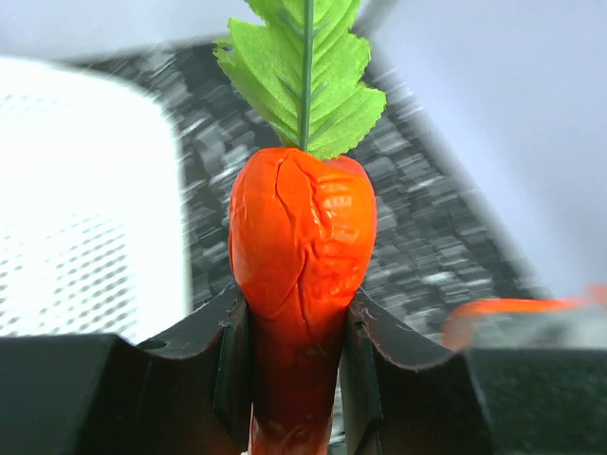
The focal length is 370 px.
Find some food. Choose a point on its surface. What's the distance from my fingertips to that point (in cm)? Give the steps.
Where the fingertips would meet: pixel (300, 279), depth ≈ 14.9 cm
Food: pixel (302, 204), depth ≈ 9.2 cm
Forward = object depth − fingertip depth = 9.2 − 14.9 = -5.7 cm
Right of the fingertips ≈ 0.1 cm
Down from the fingertips ≈ -2.6 cm
Distance = √(forward² + right² + down²) = √((-5.7)² + 0.1² + (-2.6)²) = 6.3 cm
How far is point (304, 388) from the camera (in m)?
0.112
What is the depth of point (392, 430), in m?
0.065
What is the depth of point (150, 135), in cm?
36.3
